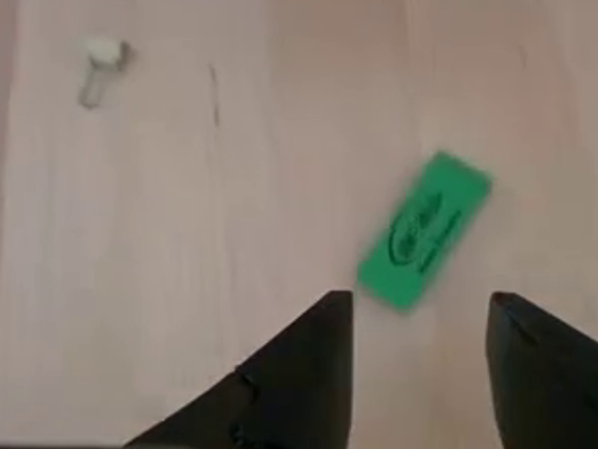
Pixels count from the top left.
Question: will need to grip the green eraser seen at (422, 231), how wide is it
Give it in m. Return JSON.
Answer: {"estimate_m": 0.020}

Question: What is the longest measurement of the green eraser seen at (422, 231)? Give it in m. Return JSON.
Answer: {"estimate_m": 0.049}

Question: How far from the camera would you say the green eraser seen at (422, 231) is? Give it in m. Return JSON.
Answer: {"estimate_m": 0.194}

